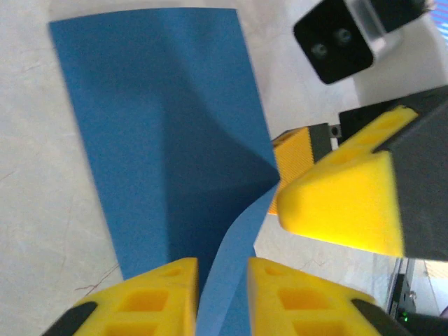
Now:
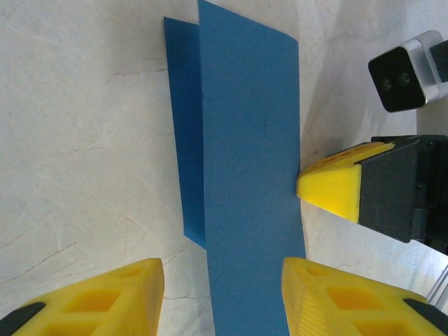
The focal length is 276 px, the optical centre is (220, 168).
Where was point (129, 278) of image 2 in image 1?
on the gripper
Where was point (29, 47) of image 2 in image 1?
out of view
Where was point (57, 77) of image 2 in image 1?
out of view
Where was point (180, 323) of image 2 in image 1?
out of view
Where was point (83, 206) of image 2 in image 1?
out of view
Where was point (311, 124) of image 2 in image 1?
hidden
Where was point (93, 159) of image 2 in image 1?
out of view
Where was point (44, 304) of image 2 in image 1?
on the gripper
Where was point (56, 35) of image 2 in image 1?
out of view
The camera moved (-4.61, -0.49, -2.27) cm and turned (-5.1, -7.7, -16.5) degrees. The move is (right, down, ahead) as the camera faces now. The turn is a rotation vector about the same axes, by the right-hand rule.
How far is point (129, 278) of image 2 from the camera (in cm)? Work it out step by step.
Match in image 1: it moves with the camera, so can't triangulate
Depth by eye: about 7.6 cm
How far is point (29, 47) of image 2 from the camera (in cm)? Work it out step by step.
Match in image 1: out of view, so can't triangulate
Depth by eye: about 8.7 cm
